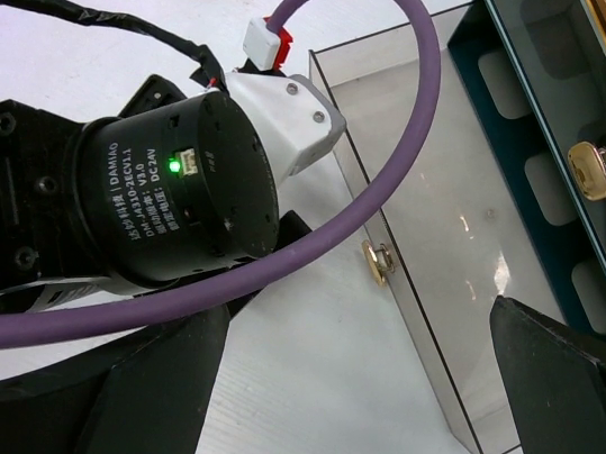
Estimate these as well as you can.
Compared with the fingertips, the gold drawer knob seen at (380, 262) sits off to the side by 0.02 meters to the right.
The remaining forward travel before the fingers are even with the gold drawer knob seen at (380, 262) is 0.13 meters.
